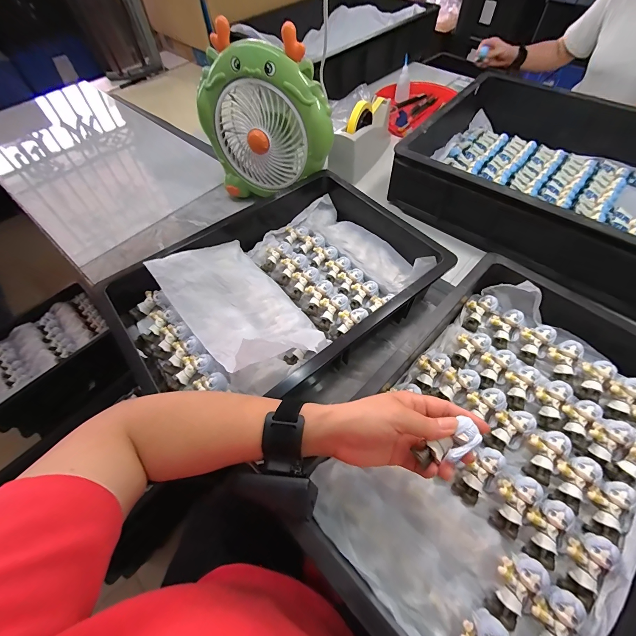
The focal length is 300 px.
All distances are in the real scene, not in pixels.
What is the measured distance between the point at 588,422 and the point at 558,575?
16.5 centimetres

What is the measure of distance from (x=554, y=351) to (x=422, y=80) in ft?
2.873

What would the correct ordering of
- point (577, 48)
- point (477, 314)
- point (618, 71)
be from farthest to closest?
point (577, 48), point (618, 71), point (477, 314)

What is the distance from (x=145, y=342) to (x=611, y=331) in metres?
0.661

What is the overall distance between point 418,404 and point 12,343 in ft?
6.022

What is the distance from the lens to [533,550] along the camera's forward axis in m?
0.312

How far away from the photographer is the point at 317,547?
10.52 inches

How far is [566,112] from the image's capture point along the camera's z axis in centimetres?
63.3

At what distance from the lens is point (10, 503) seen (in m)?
0.193

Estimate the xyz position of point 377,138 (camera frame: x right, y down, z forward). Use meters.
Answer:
(0.135, -0.409, 0.694)

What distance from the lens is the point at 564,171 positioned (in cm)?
62.6

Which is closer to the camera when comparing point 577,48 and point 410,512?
point 410,512

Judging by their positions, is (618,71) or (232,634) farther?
(618,71)

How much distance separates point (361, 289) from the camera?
502mm

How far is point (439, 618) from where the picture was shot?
0.940 feet

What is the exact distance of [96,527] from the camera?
0.212 metres

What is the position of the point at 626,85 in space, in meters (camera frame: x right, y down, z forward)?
(0.824, -0.621, 0.812)

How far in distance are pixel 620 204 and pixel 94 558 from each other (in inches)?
35.20

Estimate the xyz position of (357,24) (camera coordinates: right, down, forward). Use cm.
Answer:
(14.7, -108.8, 112.7)

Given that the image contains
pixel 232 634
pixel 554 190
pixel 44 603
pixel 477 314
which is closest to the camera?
pixel 44 603

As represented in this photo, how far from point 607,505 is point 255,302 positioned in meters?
0.472

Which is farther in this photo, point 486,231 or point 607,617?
point 486,231

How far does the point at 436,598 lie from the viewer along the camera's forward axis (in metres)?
0.295
